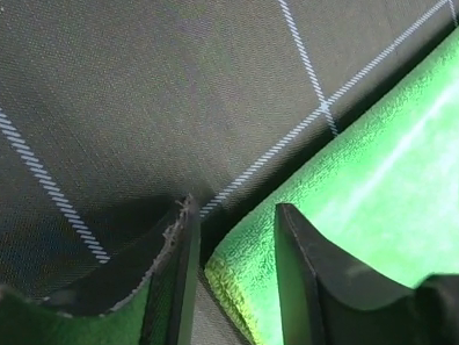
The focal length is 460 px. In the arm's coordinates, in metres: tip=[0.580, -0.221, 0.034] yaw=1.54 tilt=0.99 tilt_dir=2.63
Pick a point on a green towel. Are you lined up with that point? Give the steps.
Green towel: pixel (457, 178)
Spot straight below the gripper: (214, 201)
Offset right in the picture ≈ 0.150 m
Offset up in the picture ≈ 0.000 m
Picture right, in the arm's axes = (cos(yaw), sin(yaw)) = (cos(1.54), sin(1.54)) = (0.031, 1.000)
Picture up, in the arm's axes = (-sin(yaw), cos(yaw)) = (-1.000, 0.031)
Move = offset right * picture right + offset up * picture up = 0.150 * (0.031, 1.000) + 0.000 * (-1.000, 0.031) = (0.005, 0.150) m
Target = tip + move = (0.580, -0.221) + (0.005, 0.150) = (0.585, -0.071) m
Length of the move = sqrt(0.005^2 + 0.150^2) = 0.150 m
Lined up (within 0.02 m)? 0.150 >= 0.02, so no
